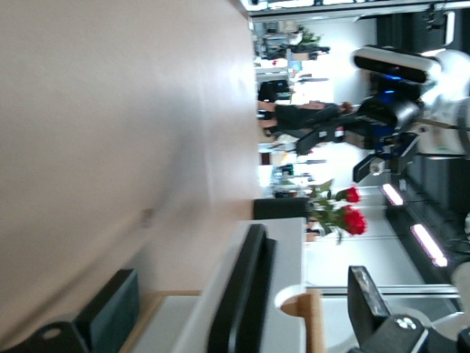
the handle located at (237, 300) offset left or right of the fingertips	left 0.8 centimetres
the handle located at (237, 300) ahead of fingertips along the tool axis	4.4 centimetres
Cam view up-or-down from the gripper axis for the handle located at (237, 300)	down
